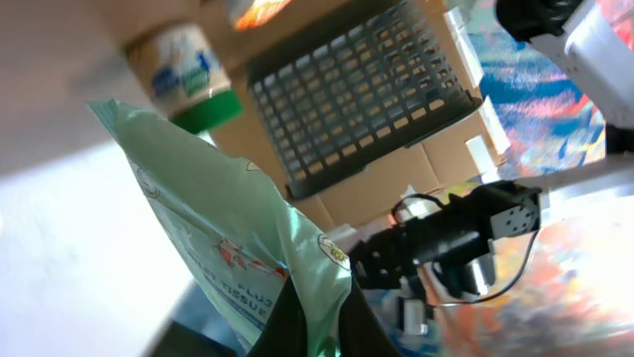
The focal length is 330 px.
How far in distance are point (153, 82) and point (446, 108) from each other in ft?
1.663

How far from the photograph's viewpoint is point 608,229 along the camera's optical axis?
3.574ft

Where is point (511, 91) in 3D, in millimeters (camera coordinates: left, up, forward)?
(-586, 263, 973)

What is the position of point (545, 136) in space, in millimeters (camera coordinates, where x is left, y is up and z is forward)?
(-709, 131, 1006)

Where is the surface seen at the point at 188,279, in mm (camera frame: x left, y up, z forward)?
(287, -224, 726)

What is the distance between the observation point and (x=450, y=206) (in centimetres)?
44.8

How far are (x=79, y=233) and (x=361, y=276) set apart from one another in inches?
18.74

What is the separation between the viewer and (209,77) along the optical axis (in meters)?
0.265

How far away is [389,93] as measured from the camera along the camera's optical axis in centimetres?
59.4

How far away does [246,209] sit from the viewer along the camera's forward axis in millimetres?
94

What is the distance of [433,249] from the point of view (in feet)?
1.384

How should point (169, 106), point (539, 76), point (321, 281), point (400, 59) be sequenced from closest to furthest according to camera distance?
point (321, 281), point (169, 106), point (400, 59), point (539, 76)

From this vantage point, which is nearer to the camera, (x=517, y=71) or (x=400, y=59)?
(x=400, y=59)

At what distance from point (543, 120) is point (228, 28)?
101.9 centimetres

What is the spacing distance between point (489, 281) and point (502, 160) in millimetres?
709

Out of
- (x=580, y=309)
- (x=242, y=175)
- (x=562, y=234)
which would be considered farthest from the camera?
(x=580, y=309)

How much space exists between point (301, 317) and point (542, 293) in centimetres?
145.9

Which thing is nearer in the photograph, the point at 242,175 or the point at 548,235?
the point at 242,175

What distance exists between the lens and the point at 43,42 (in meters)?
0.182

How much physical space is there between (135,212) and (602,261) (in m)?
1.461

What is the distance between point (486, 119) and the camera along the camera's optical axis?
1002mm

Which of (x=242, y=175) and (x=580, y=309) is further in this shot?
(x=580, y=309)

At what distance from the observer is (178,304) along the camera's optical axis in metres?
0.672
